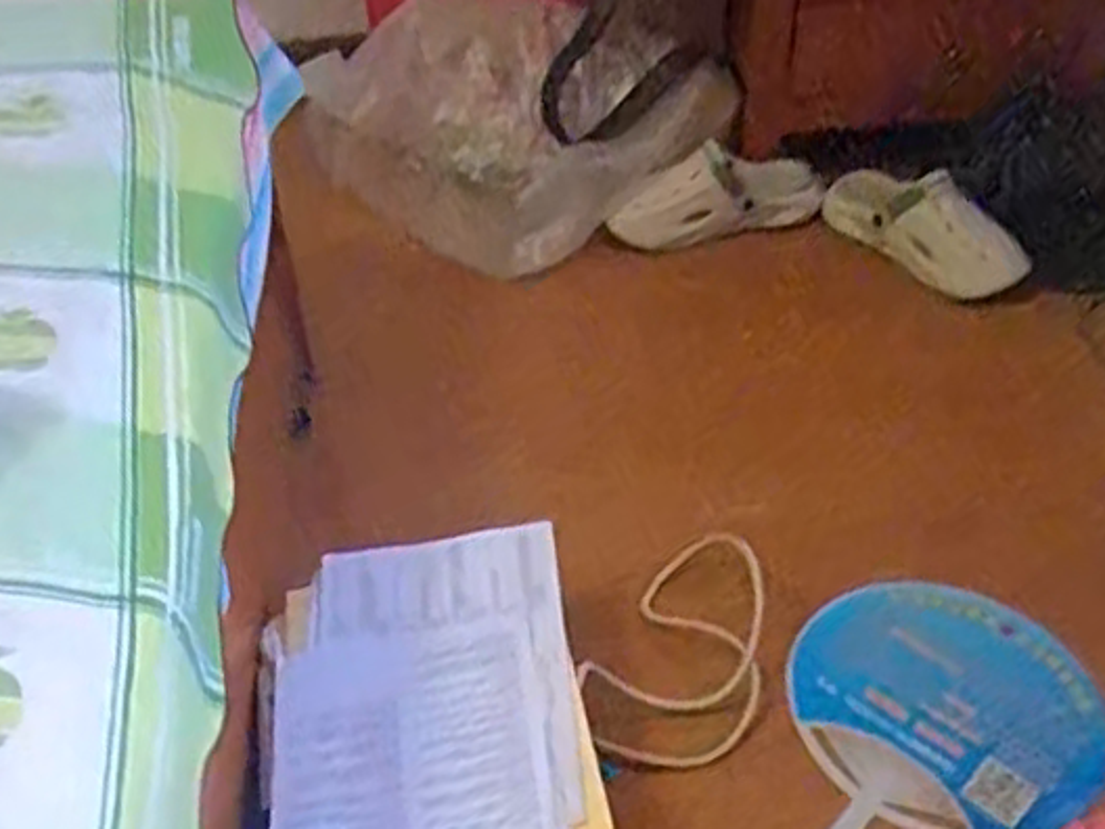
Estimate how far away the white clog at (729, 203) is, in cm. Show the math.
Opposite edges: (604, 223), (821, 180)
Physical size ≈ 29.9 cm
Size in pixels = √((821 − 604)² + (223 − 180)²) = 221 px
Focal length ≈ 1220 px
Depth = focal length × physical size / size in pixels = 1220 × 29.9 / 221 = 165.1 cm
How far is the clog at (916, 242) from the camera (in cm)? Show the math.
Opposite edges: (844, 174), (1021, 281)
Physical size ≈ 26.4 cm
Size in pixels = √((1021 − 844)² + (281 − 174)²) = 207 px
Depth = focal length × physical size / size in pixels = 1220 × 26.4 / 207 = 155.6 cm
